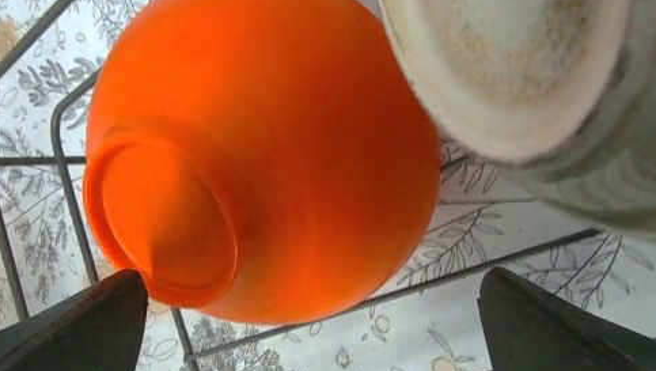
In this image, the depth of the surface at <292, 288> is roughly 13.7cm.
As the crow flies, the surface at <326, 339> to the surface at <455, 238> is 6.7cm.
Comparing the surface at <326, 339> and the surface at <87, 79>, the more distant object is the surface at <87, 79>.
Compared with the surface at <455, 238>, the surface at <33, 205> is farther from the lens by 14.0cm.
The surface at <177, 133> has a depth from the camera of 12.7cm.
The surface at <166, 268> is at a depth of 13.6cm.
